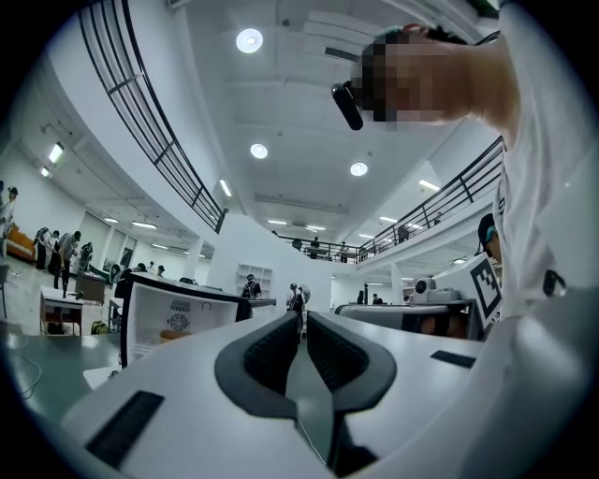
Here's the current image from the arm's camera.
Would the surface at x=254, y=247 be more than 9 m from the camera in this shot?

Nope.

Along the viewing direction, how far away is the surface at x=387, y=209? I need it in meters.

5.13 m.

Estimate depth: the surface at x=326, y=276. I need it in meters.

4.52 m.

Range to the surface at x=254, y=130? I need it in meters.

3.31 m.

